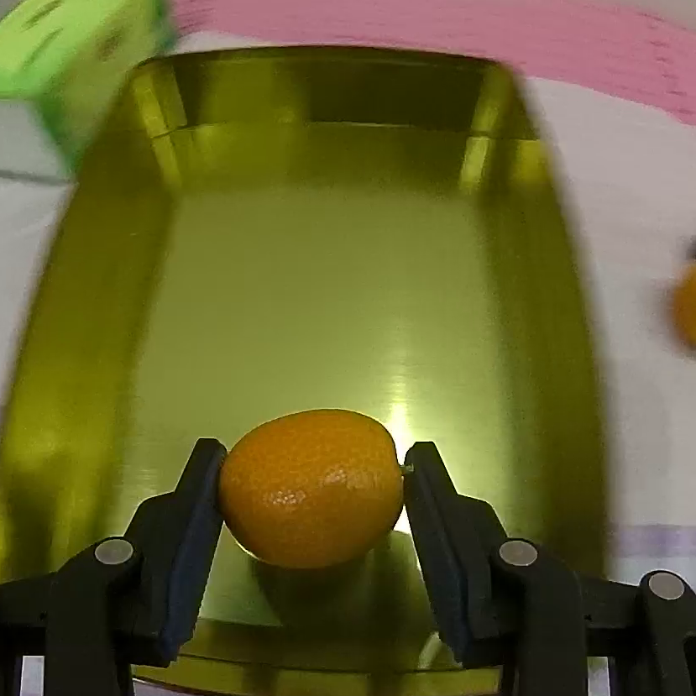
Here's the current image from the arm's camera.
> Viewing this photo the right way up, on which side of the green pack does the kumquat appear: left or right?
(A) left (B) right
(B)
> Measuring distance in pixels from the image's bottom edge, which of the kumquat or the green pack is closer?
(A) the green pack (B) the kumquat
(B)
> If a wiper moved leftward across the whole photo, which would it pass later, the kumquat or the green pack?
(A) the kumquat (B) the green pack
(B)
